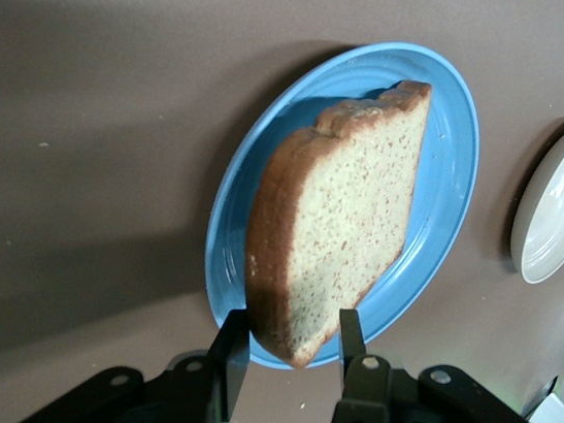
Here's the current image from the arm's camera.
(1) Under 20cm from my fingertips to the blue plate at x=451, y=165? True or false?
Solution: True.
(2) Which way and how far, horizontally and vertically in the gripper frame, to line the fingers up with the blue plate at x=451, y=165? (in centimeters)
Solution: Move 10.3cm to the right and 6.2cm up.
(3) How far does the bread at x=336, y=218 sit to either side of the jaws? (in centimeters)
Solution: It comes to 1.7cm to the right.
